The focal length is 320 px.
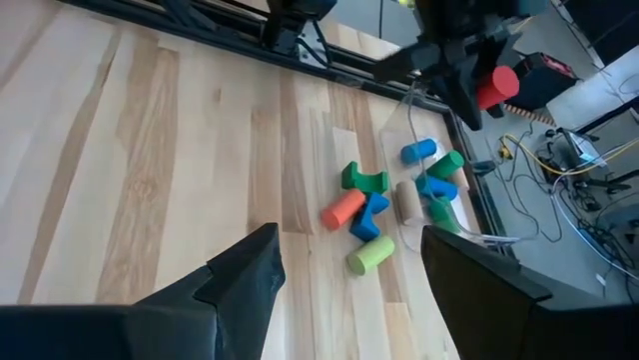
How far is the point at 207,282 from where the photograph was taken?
0.217ft

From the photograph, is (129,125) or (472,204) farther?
(472,204)

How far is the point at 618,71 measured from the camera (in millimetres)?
3742

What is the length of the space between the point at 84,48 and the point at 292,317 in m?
0.408

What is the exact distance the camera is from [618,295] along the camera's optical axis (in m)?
2.198

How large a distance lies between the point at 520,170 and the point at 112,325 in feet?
9.351

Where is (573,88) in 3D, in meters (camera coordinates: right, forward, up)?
(2.756, 3.559, 1.035)

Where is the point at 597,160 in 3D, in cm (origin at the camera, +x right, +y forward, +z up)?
(235.4, 277.2, 18.5)

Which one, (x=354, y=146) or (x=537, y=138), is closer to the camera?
(x=354, y=146)

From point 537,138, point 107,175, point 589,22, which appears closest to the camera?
point 107,175

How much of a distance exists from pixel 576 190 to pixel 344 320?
3130mm

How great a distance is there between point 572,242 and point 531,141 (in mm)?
919

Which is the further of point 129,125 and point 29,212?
point 129,125

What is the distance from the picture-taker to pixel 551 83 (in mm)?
2749

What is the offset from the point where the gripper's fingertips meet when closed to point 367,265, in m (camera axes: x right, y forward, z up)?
(0.042, 0.288, -0.083)

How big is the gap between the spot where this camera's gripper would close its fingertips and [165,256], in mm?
282

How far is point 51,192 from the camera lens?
308 millimetres

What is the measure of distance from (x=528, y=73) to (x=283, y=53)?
110.58 inches

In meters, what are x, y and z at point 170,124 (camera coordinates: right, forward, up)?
(-0.190, 0.397, 0.071)

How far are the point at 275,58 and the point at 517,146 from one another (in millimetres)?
2656

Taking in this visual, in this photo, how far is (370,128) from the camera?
56.2 centimetres

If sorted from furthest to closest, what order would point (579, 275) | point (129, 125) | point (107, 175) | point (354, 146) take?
point (579, 275), point (354, 146), point (129, 125), point (107, 175)

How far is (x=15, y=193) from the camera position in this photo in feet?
0.967

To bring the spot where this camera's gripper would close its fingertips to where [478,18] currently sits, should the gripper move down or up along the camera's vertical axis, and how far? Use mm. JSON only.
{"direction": "up", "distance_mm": 159}

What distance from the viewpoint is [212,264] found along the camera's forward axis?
0.075m

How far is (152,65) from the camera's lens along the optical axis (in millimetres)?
427

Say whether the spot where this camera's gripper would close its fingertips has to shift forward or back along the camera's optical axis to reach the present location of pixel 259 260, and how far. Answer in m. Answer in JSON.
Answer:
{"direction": "back", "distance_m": 0.029}
